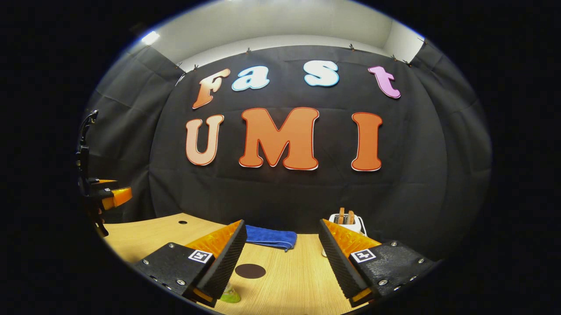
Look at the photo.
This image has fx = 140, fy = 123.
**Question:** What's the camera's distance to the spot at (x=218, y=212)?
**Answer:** 25.2 in

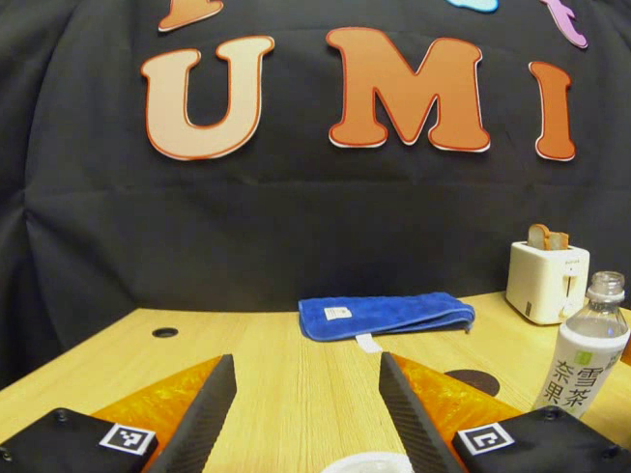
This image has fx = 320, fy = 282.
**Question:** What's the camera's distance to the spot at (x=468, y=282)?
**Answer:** 26.0 in

